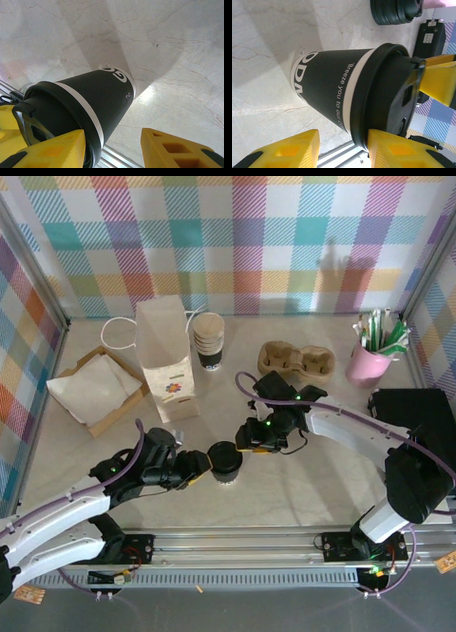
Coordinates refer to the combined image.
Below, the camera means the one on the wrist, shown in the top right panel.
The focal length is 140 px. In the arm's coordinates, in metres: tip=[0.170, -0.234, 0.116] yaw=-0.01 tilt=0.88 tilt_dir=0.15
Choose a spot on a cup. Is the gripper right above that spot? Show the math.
Cup: at (327, 84)
Going straight down, the gripper lands at: (343, 136)
Gap right in the image ≈ 0.012 m (as if seen from straight overhead; perspective puts the point's pixel left of the landing spot)
Gap up in the image ≈ 0.029 m
Image right, in the arm's axes = (cos(yaw), sin(yaw)) = (cos(-0.01), sin(-0.01)) = (1.000, -0.010)
Image up, in the arm's axes = (-sin(yaw), cos(yaw)) = (0.010, 1.000)
Move = gap right × image right + gap up × image up = 0.012 × (1.000, -0.010) + 0.029 × (0.010, 1.000) = (0.012, 0.029) m
Target = tip + move = (0.170, -0.234) + (0.012, 0.029) = (0.182, -0.205) m
Distance to move = √(0.012² + 0.029²) = 0.031 m
Lined up (within 0.02 m)? 0.031 ≥ 0.02, so no
